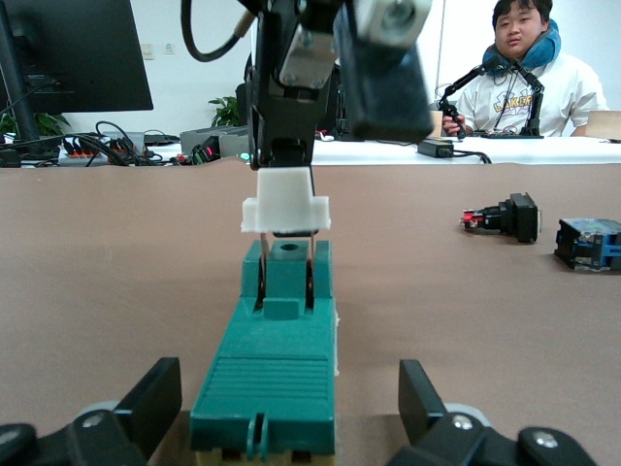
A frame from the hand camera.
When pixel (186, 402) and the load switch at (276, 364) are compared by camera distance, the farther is pixel (186, 402).
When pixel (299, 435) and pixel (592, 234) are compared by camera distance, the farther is pixel (592, 234).
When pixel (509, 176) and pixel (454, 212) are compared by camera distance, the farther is pixel (509, 176).
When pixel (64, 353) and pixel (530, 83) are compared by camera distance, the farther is pixel (530, 83).
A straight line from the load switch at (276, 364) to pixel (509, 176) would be 59 centimeters long.
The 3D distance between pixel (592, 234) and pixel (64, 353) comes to 34 centimeters.
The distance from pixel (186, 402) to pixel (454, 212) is 35 centimeters.
